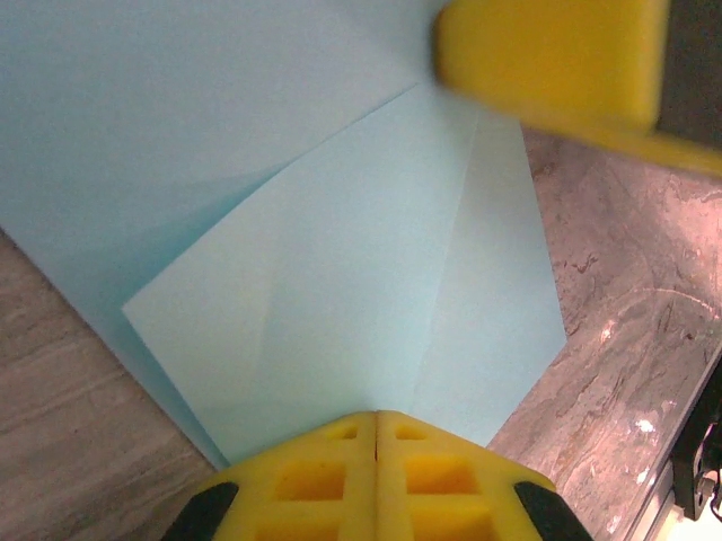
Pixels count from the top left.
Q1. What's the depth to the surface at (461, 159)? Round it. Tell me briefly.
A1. Close to 10 cm.

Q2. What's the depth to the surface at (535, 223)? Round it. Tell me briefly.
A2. Close to 12 cm.

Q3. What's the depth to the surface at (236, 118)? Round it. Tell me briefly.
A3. Close to 7 cm.

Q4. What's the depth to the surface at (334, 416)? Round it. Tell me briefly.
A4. Close to 9 cm.

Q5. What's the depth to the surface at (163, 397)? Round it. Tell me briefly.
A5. Close to 7 cm.

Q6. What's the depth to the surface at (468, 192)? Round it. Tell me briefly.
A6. Close to 10 cm.

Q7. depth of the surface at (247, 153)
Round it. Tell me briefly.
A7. Looks like 7 cm.

